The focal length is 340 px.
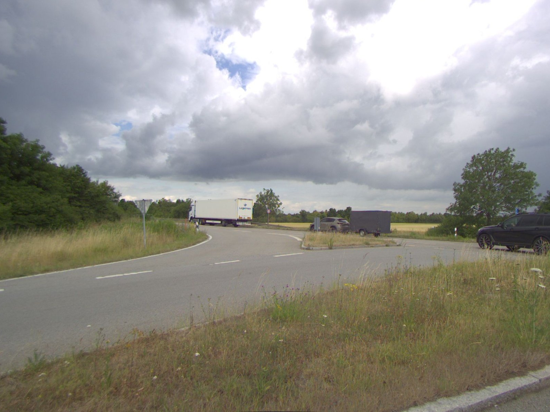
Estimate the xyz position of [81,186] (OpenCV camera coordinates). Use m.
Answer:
(-19.12, -1.81, 33.81)

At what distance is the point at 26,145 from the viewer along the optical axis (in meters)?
25.9

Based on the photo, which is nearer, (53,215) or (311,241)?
(311,241)

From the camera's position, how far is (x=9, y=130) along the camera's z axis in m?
25.9

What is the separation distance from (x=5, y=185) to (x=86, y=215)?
983 centimetres

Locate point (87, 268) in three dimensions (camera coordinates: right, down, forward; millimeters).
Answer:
(-5115, 1645, 9297)

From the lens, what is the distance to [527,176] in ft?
106

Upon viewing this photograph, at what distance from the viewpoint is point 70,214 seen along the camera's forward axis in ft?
85.3

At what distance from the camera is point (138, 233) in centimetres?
1794

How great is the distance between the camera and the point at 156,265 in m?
9.81

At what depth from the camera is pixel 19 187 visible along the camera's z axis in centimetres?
2328

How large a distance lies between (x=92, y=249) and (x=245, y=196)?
32.5m

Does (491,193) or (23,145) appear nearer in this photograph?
(23,145)

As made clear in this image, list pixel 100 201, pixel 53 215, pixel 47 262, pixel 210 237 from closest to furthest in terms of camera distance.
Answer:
pixel 47 262 → pixel 210 237 → pixel 53 215 → pixel 100 201

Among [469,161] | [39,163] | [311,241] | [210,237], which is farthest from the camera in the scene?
[469,161]

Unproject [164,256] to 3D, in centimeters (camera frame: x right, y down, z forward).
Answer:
(-386, 170, 1187)

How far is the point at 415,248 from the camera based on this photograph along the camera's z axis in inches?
565

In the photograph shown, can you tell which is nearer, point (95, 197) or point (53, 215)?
point (53, 215)

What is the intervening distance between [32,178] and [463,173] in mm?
37182

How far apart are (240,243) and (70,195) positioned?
2511 cm

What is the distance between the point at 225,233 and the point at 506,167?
2588cm

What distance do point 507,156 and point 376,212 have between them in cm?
1456

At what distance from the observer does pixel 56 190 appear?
26304mm
